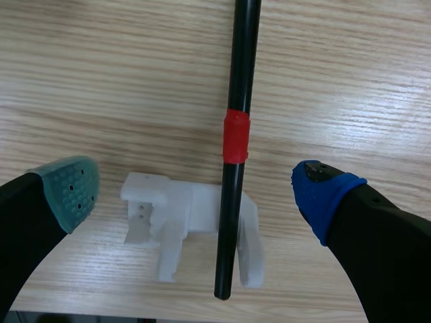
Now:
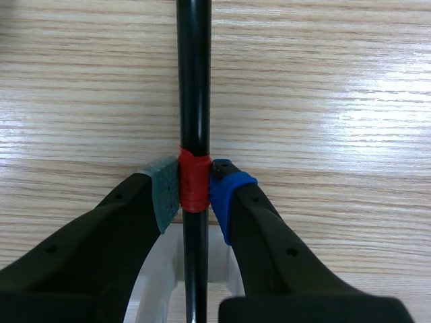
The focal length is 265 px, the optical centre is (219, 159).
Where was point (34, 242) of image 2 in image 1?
hidden
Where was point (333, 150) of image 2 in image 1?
[327, 126]
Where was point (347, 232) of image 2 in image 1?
hidden
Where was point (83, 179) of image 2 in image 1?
[116, 134]
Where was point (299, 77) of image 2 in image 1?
[306, 62]
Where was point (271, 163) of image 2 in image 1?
[276, 133]
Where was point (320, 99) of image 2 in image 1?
[320, 82]
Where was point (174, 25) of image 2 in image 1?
[213, 9]
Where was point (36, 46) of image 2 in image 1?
[99, 15]
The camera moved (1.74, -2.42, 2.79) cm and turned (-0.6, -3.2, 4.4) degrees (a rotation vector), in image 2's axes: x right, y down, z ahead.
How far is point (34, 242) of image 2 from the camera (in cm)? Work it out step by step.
In image 1: hidden, so can't triangulate
Depth by eye: about 16.8 cm
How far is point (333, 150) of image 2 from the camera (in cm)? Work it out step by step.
In image 1: (327, 126)
Lens distortion: small
With the camera's turn undone = (327, 126) rotated by (0.6, 3.2, -4.4) degrees = (342, 113)
Parallax in y = 113 - 150 = -37 px
Pixels from centre = 113 - 159 = -46 px
Depth = (focal length * move down - pixels from centre * move ahead) / parallax = (265 * (-2.42) - (-46) * 2.79) / (-37) = (-641.3 - (-128.34)) / (-37) = -512.96 / (-37) = 13.9 cm
